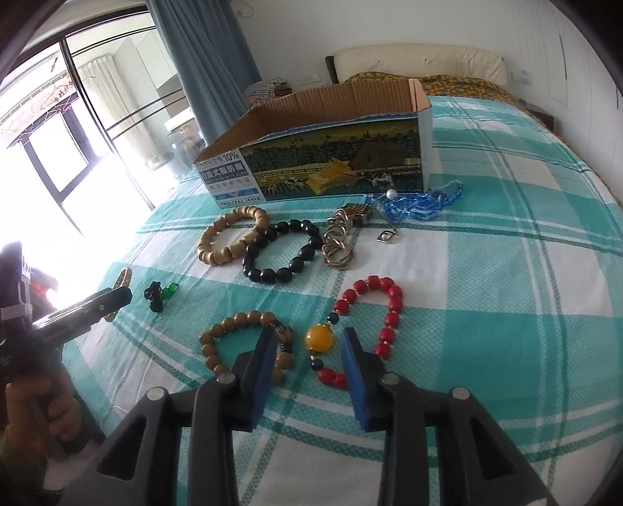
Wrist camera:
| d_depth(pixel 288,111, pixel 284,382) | 214 mm. |
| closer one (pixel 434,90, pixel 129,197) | Pixel 434,90. |
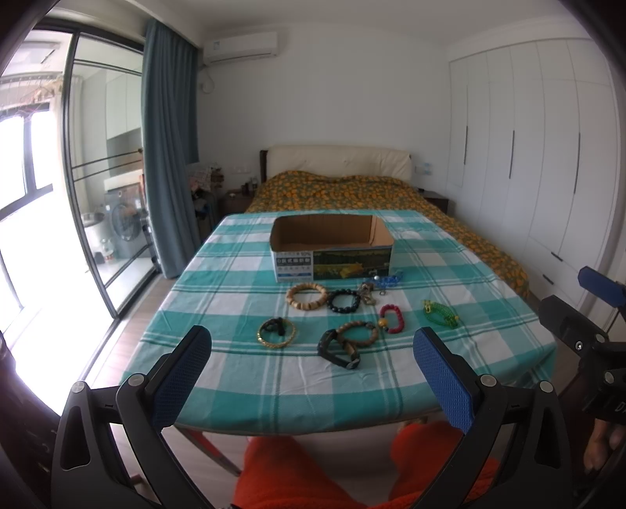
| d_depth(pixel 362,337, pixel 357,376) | 73 mm. |
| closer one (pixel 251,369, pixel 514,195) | Pixel 251,369. |
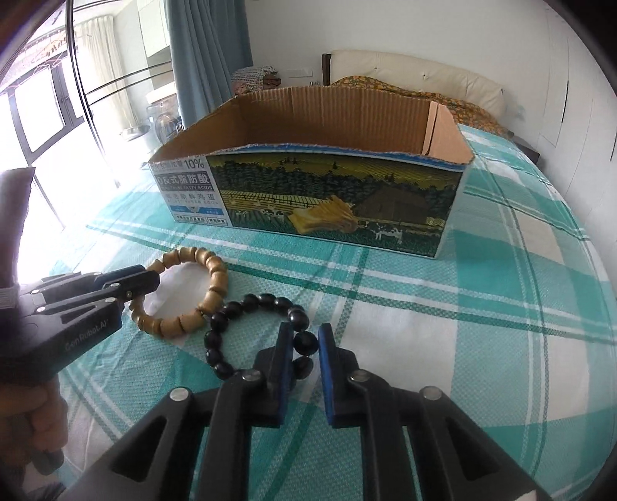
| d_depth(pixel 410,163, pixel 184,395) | 60 mm. |
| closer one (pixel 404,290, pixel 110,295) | Pixel 110,295. |
